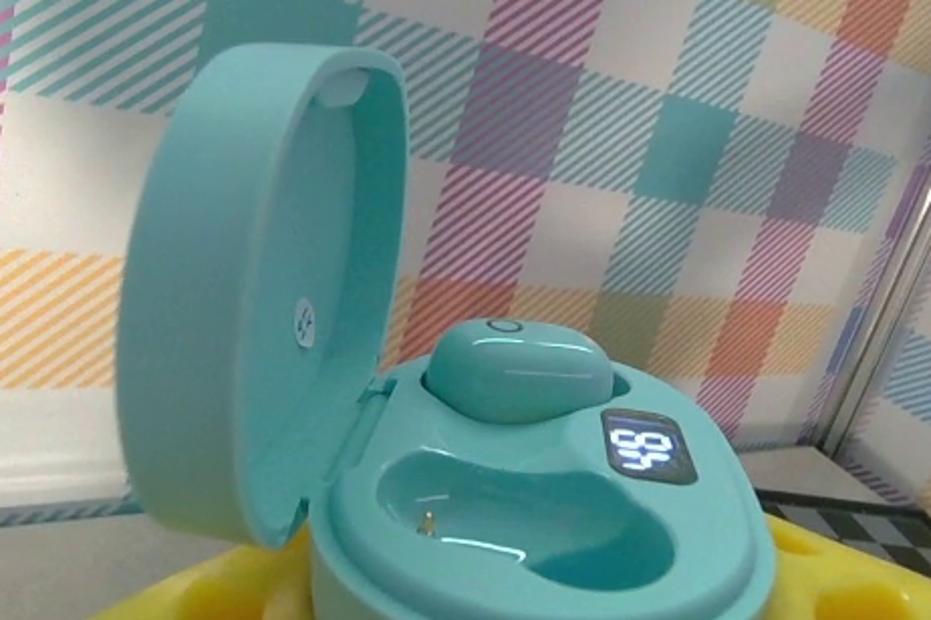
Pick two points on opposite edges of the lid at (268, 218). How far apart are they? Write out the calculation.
Real span ≈ 4.1 cm
Edges: (219, 536), (295, 45)
Span in pixels = √((295 − 219)² + (536 − 45)²) = 497 px
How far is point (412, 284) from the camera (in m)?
0.58
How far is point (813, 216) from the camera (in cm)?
81.1
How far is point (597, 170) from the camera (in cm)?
63.4
